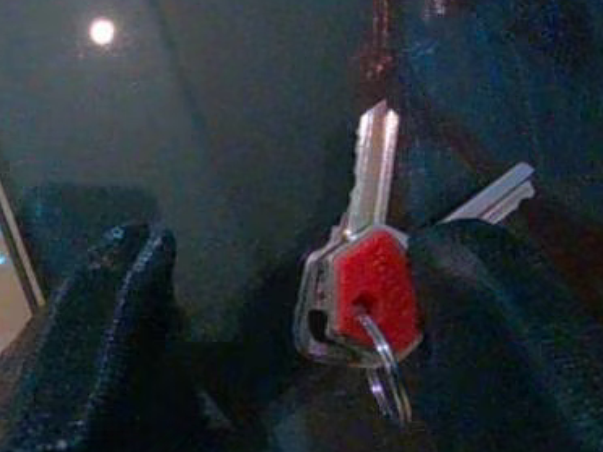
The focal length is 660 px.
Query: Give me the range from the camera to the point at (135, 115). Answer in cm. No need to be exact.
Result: 12cm
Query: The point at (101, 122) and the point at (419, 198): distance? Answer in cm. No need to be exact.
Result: 6cm
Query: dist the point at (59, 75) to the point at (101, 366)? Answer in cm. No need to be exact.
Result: 7cm
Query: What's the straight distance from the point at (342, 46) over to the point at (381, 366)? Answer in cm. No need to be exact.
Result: 7cm
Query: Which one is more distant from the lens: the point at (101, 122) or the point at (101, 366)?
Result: the point at (101, 122)
